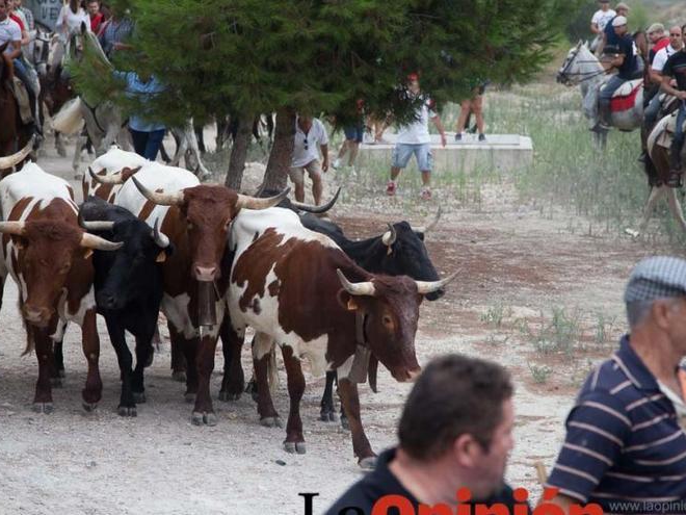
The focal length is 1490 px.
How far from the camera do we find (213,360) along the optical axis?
10226mm

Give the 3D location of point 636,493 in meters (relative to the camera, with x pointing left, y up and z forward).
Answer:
(-0.87, -0.70, 4.43)

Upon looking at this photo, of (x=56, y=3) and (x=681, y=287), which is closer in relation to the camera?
(x=681, y=287)

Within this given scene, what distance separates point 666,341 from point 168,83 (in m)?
11.0

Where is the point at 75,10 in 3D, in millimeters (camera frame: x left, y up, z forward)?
(4222, 3886, 23476)

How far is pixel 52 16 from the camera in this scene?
27.7m

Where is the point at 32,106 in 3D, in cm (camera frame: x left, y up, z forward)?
(364, 177, 1745)

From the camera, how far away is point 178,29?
557 inches

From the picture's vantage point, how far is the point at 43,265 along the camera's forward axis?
9.79 metres

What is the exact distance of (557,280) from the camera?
621 inches

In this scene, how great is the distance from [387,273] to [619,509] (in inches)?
236

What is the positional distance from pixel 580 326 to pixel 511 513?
9554 millimetres

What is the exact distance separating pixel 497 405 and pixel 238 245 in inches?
262

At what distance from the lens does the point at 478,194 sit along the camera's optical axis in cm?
2138

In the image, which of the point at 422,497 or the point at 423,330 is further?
the point at 423,330

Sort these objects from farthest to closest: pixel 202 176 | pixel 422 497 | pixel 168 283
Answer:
pixel 202 176 → pixel 168 283 → pixel 422 497

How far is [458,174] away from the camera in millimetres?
23253

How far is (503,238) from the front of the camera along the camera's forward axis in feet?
60.4

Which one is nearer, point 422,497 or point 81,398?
point 422,497

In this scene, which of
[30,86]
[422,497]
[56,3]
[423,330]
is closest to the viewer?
[422,497]

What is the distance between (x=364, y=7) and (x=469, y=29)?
1.23m

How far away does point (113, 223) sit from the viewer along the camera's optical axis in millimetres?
10438

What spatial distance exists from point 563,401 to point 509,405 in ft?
23.6
